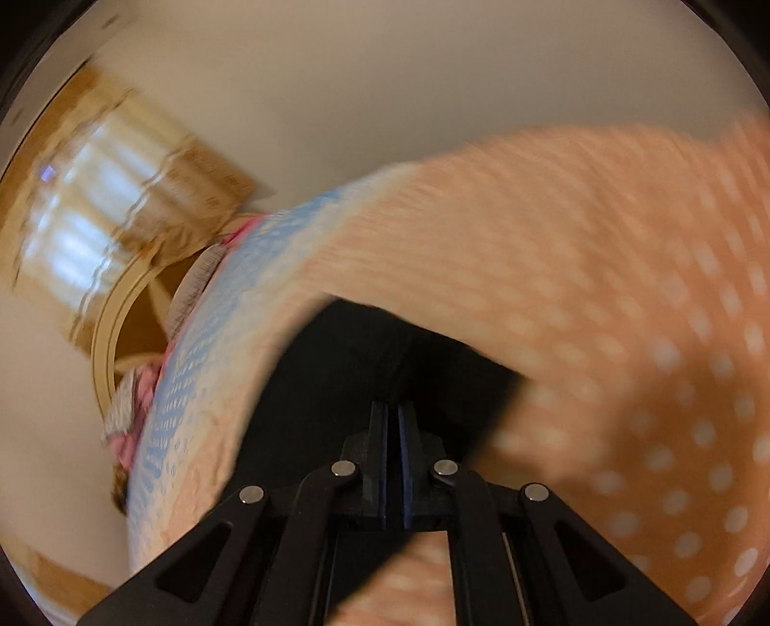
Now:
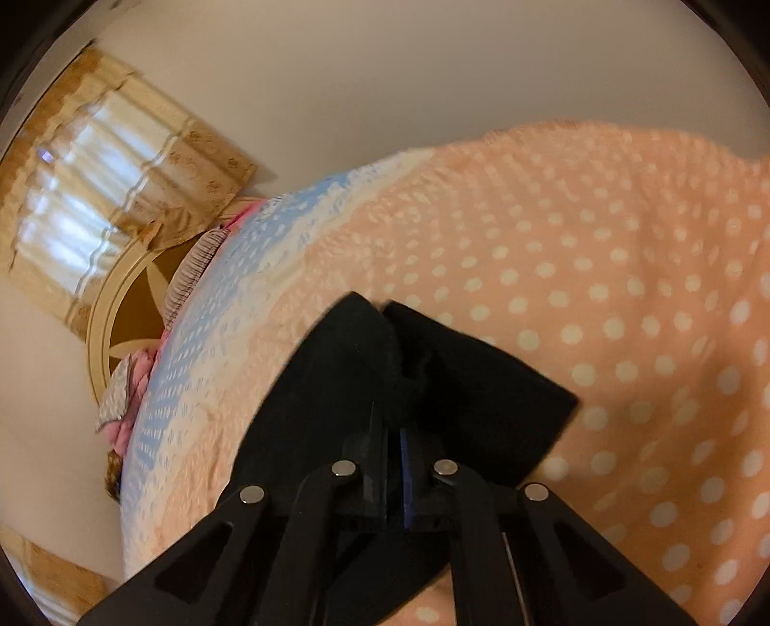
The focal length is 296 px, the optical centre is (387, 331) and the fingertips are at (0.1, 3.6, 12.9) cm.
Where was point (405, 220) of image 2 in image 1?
[389, 233]
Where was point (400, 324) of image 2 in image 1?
[384, 327]
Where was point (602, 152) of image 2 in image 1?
[569, 160]
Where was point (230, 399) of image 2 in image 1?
[233, 405]
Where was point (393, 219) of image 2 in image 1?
[379, 232]
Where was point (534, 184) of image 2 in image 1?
[504, 195]
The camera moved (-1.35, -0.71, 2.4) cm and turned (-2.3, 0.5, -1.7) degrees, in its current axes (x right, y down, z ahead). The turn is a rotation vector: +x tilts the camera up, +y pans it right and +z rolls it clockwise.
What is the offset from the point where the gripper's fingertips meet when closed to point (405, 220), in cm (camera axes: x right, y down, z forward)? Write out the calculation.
Match in image 1: (389, 233)
Lens distortion: too large to triangulate
Depth ≈ 24.8 cm
Right of the camera ≈ 1.6 cm
Down from the camera ≈ -9.8 cm
From the fingertips = (right, down, depth) - fingertips = (1.6, -9.8, 24.8) - (0.1, 3.6, 12.9) = (1.5, -13.4, 11.9) cm
If I closed now, would that point be between the fingertips? no
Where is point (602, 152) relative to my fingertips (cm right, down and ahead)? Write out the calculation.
Match in image 1: (569, 160)
Lens distortion: too large to triangulate
Depth ≈ 15.3 cm
Right of the camera ≈ 16.9 cm
Down from the camera ≈ -14.1 cm
From the fingertips = (right, down, depth) - fingertips = (16.9, -14.1, 15.3) - (0.1, 3.6, 12.9) = (16.8, -17.7, 2.4) cm
If I closed now, would that point be between the fingertips? no
